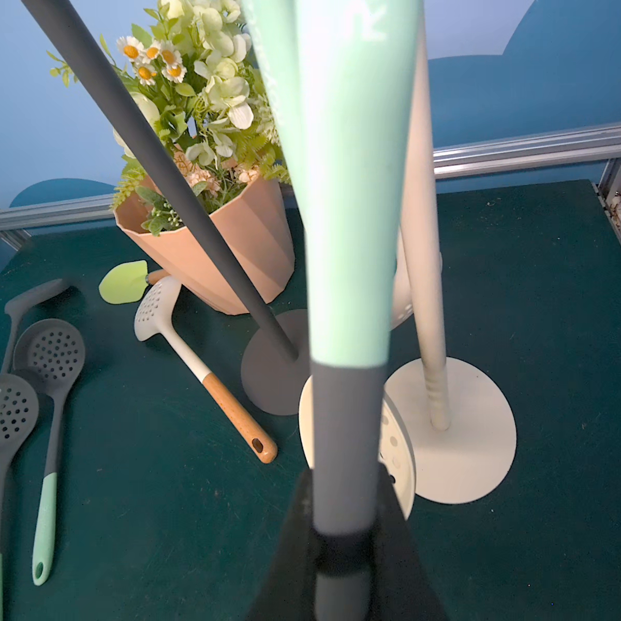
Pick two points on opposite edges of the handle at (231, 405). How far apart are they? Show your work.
Real size ≈ 12.5 cm
Endpoints: (208, 374), (273, 459)
Size in pixels = √((273 - 208)² + (459 - 374)²) = 107 px
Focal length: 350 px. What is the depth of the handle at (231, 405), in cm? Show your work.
Distance = focal length · real size / size in pixels = 350 · 12.5 / 107 = 40.9 cm
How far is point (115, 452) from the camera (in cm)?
44.0
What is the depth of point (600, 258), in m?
0.43
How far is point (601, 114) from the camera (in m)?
0.44
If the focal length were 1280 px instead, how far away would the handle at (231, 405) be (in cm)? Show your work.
Distance = focal length · real size / size in pixels = 1280 · 12.5 / 107 = 149.5 cm
